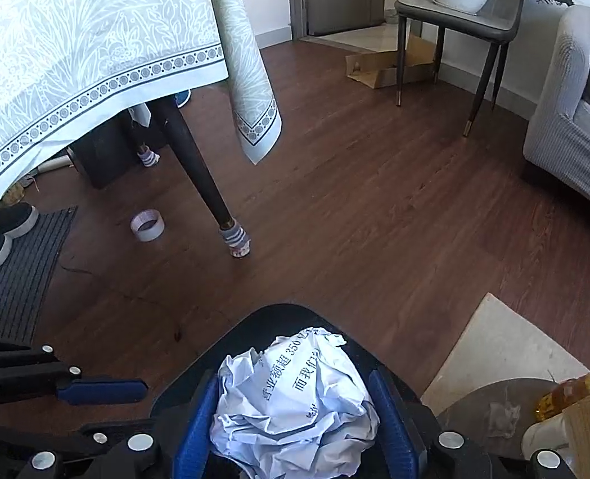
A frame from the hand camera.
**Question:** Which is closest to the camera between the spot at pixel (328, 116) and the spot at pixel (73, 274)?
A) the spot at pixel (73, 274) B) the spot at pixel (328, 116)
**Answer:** A) the spot at pixel (73, 274)

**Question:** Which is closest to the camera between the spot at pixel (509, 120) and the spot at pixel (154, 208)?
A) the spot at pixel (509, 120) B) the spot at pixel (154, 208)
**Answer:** B) the spot at pixel (154, 208)

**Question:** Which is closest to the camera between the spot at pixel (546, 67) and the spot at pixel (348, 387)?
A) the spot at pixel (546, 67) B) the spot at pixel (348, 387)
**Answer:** B) the spot at pixel (348, 387)

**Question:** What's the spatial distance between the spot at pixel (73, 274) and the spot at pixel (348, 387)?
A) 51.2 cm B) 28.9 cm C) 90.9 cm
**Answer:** C) 90.9 cm

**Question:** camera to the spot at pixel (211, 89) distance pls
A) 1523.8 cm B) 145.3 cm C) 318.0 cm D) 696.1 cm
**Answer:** B) 145.3 cm

